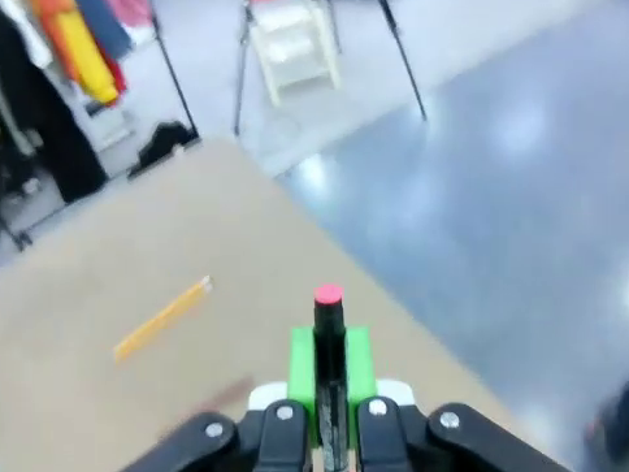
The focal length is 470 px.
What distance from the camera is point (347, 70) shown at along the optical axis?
2910 millimetres

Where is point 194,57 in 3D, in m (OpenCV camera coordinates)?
(-0.978, -1.432, 3.552)

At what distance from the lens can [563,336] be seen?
4.836 ft

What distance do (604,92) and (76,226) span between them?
8.947 feet

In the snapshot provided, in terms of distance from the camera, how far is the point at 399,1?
3538 mm

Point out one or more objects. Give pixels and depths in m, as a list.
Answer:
- yellow pen (164, 317): 0.641 m
- black pen (329, 353): 0.136 m

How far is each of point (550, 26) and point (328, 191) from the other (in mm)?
2244

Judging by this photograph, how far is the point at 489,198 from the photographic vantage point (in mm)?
1966

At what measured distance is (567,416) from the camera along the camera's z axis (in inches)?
50.66

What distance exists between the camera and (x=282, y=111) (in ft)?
8.973

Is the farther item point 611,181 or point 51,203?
point 51,203

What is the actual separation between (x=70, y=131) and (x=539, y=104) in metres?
2.339

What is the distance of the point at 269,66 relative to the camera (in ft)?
8.827

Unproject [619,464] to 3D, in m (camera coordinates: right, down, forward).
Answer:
(0.936, 0.716, 1.122)

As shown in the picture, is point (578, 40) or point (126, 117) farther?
point (126, 117)

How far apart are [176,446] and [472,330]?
63.75 inches

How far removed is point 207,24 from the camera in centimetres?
404.7

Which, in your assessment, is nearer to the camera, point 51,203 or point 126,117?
point 51,203
